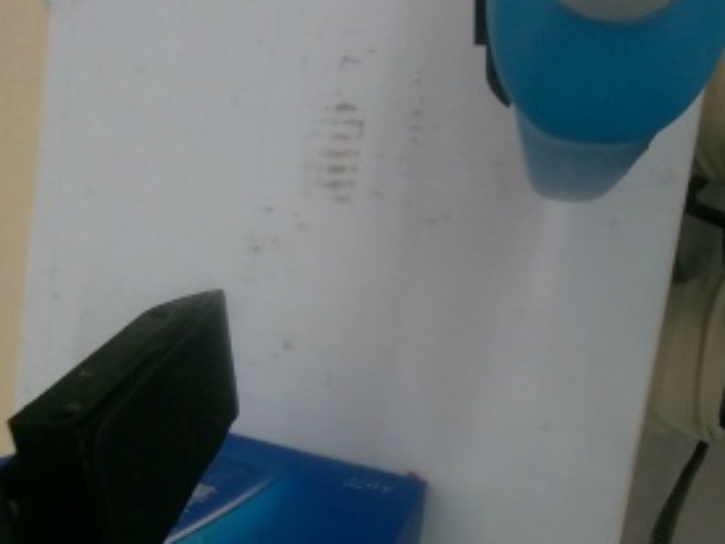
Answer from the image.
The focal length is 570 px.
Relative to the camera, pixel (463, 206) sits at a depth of 0.39 m.
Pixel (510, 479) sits 0.39 m from the camera.
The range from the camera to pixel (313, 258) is 0.43 m.
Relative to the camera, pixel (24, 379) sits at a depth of 0.52 m.
